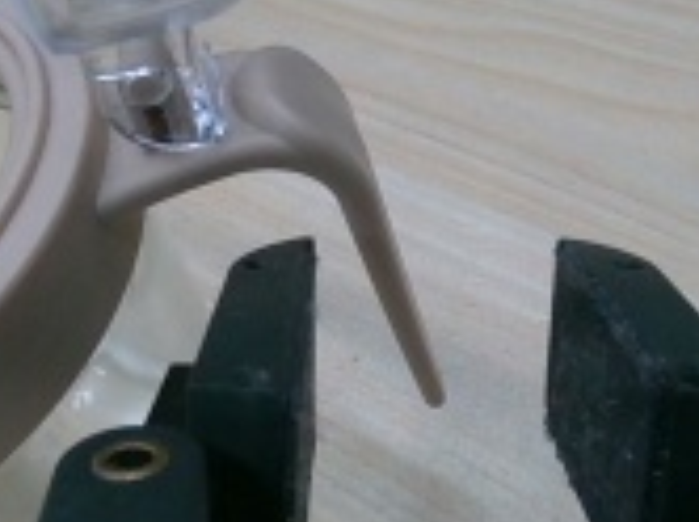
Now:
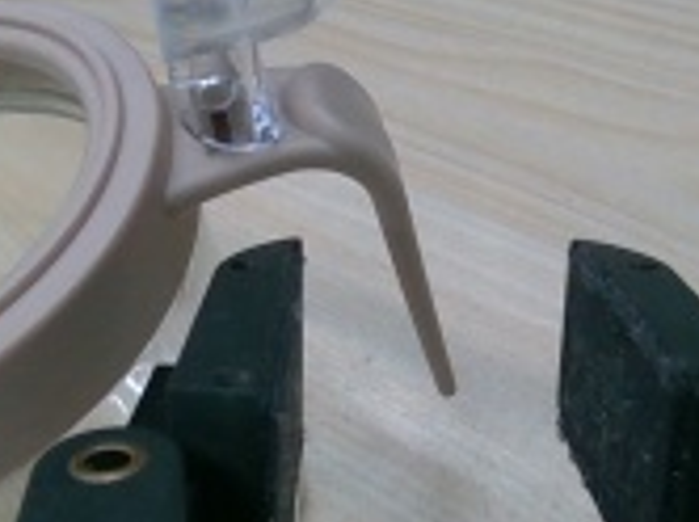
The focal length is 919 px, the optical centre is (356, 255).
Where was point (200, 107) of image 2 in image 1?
[130, 102]
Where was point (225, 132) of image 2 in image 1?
[162, 130]
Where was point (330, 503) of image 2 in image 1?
[313, 517]
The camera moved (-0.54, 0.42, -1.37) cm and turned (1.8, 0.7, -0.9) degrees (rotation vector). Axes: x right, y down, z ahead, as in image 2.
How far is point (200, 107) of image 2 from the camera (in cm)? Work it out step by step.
Match in image 1: (130, 102)
Lens distortion: small
Without the rotation = (130, 102) rotated by (-1.8, -0.7, 0.9) degrees = (121, 127)
Disparity in x = 121 - 200 = -79 px
Pixels from centre = 121 - 356 = -235 px
Depth = (focal length * move right - pixels from centre * move ahead) / disparity = (919 * (-0.54) - (-235) * (-1.37)) / (-79) = (-496.26 - 321.95) / (-79) = -818.21 / (-79) = 10.4 cm
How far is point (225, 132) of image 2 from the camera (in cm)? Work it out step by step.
Match in image 1: (162, 130)
Lens distortion: small
Without the rotation = (162, 130) rotated by (-1.8, -0.7, 0.9) degrees = (153, 156)
Disparity in x = 153 - 225 = -72 px
Pixels from centre = 153 - 356 = -203 px
Depth = (focal length * move right - pixels from centre * move ahead) / disparity = (919 * (-0.54) - (-203) * (-1.37)) / (-72) = (-496.26 - 278.11) / (-72) = -774.37 / (-72) = 10.8 cm
